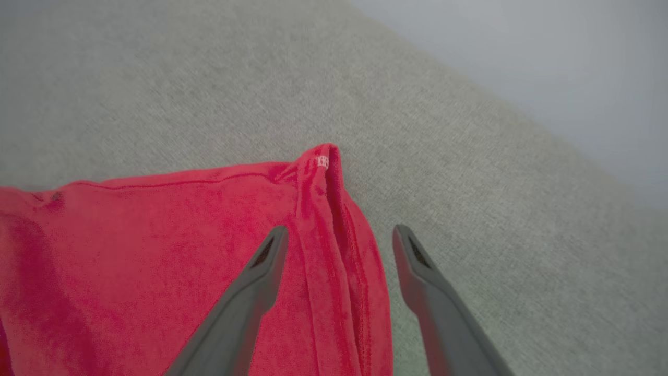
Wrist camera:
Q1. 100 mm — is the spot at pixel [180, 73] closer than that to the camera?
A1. no

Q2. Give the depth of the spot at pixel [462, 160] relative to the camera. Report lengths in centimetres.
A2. 18.1 cm

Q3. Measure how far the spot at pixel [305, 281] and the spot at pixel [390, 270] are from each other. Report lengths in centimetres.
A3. 4.9 cm

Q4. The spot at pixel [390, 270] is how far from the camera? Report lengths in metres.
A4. 0.149 m

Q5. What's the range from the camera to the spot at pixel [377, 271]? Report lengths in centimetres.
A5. 14.8 cm

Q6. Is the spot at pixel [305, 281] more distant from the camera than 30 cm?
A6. no

